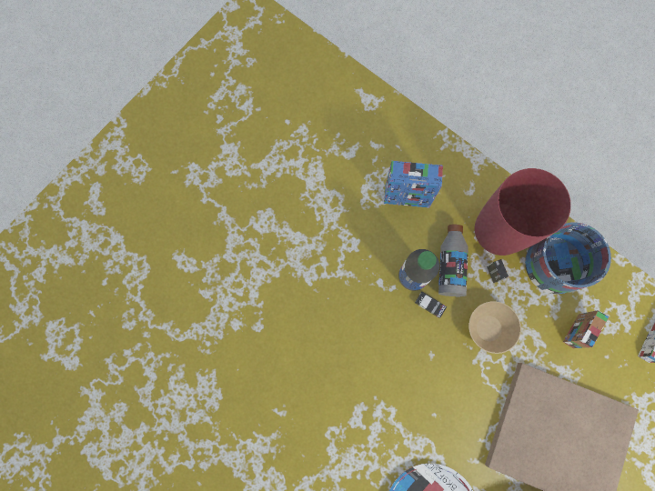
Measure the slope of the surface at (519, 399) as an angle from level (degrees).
roughly 0 degrees
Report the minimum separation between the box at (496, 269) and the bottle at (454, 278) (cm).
roughly 4.4 cm
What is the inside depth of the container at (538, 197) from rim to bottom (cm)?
roughly 18.7 cm
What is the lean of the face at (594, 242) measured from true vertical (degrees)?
roughly 0 degrees
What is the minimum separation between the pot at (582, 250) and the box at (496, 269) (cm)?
roughly 5.4 cm
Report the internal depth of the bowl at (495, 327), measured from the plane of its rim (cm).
roughly 4.1 cm
